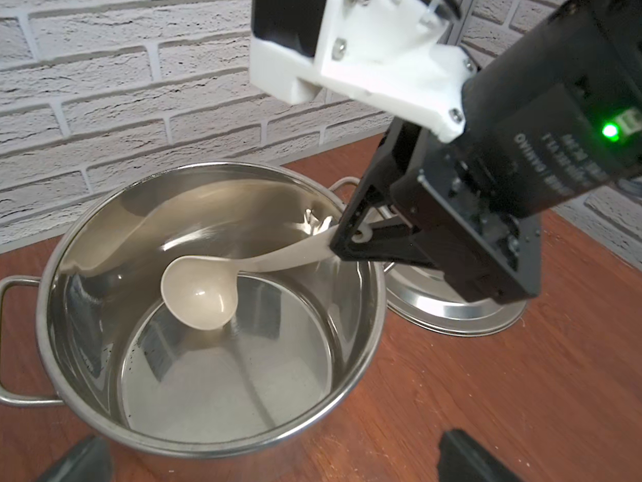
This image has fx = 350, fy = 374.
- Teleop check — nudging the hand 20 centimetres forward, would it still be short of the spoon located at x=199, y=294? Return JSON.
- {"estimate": true}
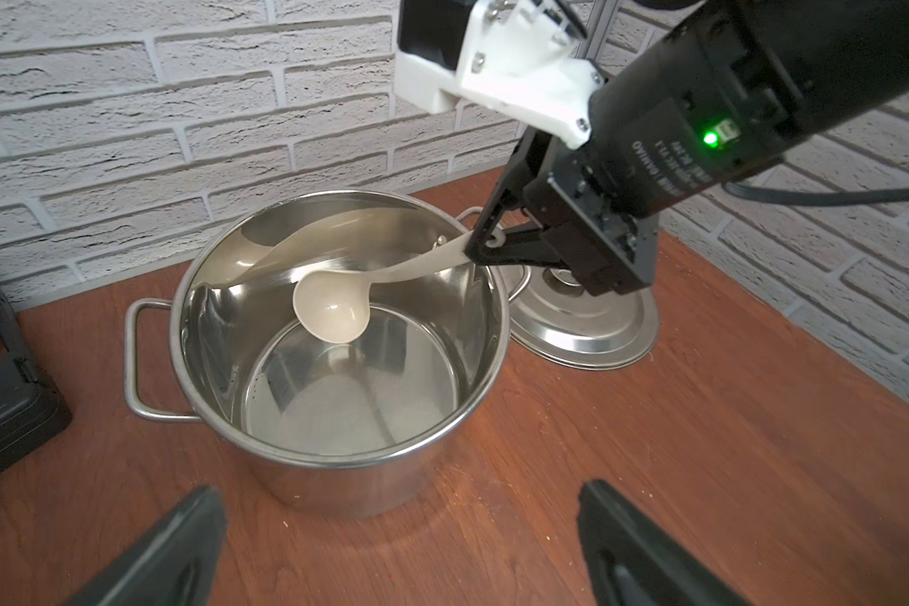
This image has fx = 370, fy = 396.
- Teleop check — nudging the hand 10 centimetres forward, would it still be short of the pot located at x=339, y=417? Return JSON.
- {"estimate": true}
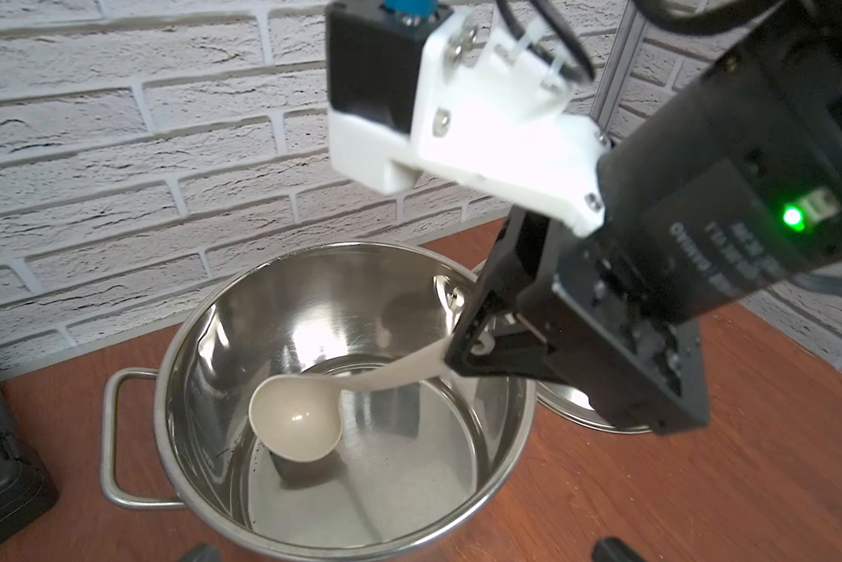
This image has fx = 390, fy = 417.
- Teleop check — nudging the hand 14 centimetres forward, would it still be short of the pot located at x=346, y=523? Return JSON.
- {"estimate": true}
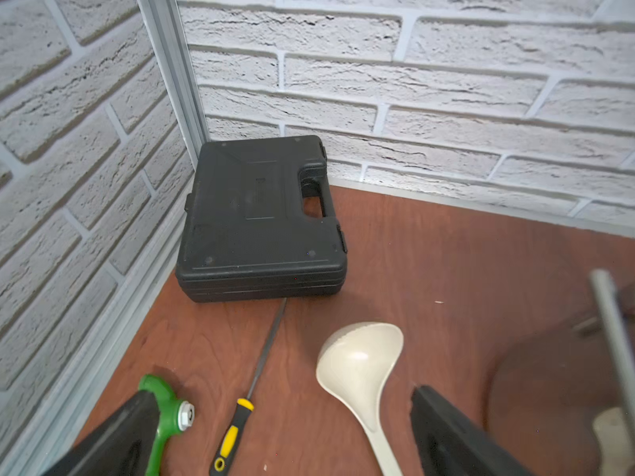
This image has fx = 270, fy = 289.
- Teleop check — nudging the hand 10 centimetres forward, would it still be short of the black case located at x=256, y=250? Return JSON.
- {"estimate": true}
